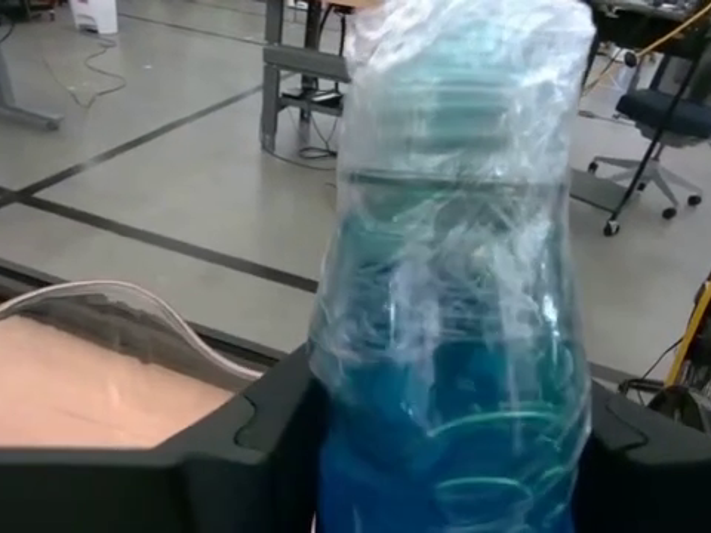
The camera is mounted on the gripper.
Question: How far into the scene is the spot at [502, 310], counting from the camera (feet)? Answer in JSON.
Answer: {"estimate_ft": 0.2}

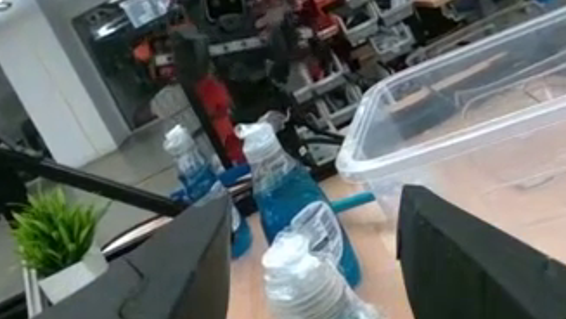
Question: How far into the scene is the spot at [222, 273], counting from the camera (feet)? Answer in JSON.
Answer: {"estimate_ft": 0.3}

